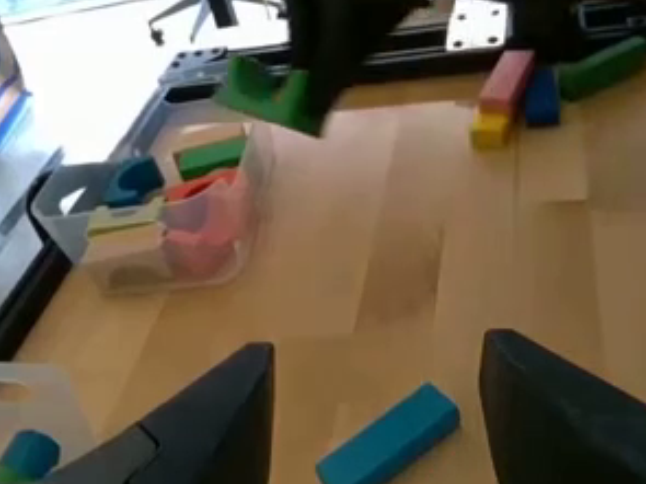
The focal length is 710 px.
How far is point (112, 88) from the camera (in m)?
2.975
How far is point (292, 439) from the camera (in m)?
0.388
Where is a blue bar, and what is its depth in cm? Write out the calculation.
Position in the image: (388, 443)
Opposite edges: (372, 423), (405, 467)
Size in pixels = sqrt((405 - 372)^2 + (467 - 423)^2) = 55 px
Real size ≈ 2.6 cm
Depth = focal length * real size / size in pixels = 710 * 2.6 / 55 = 33.6 cm
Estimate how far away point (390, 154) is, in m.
0.570
